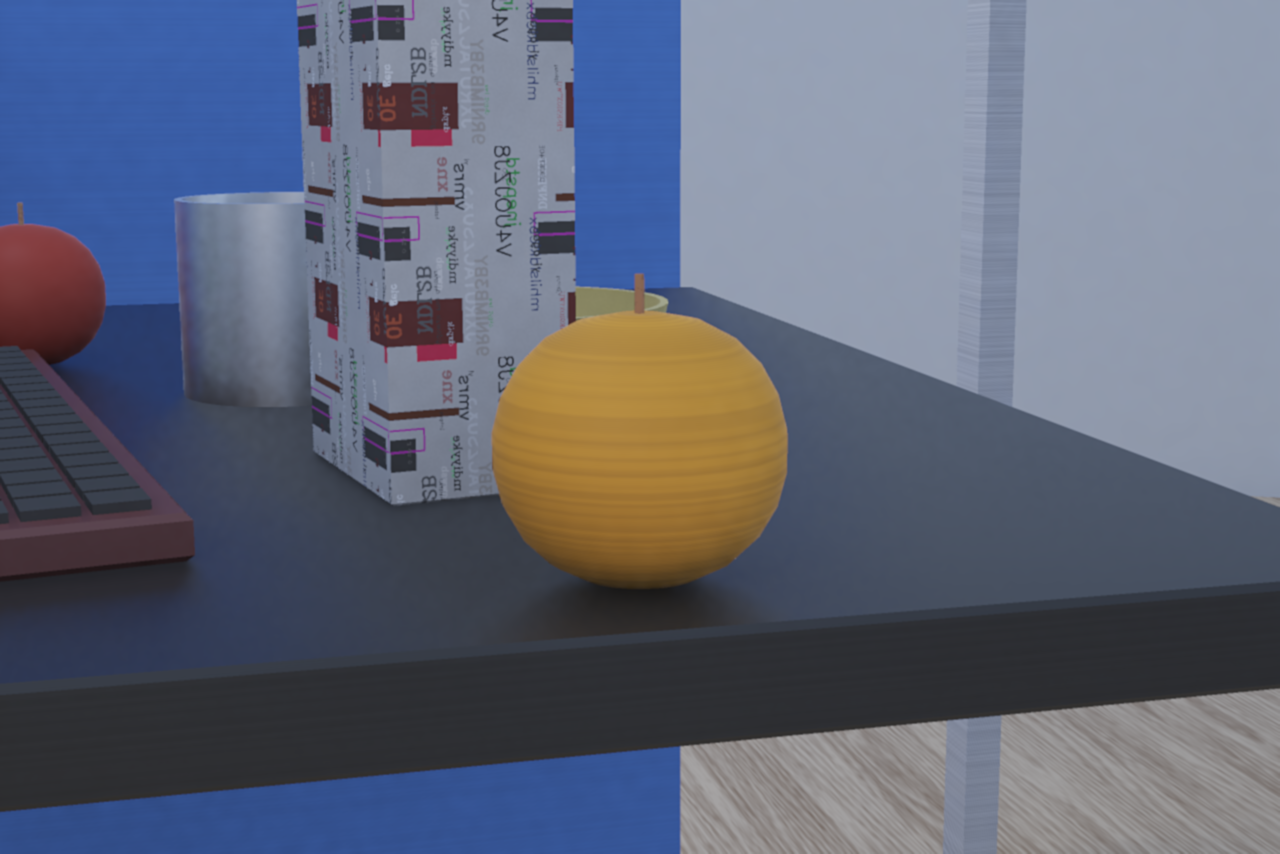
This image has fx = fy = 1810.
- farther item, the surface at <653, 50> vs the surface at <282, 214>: surface at <653, 50>
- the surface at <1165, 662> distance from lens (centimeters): 47
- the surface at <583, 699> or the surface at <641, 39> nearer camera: surface at <583, 699>
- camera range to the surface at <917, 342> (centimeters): 408
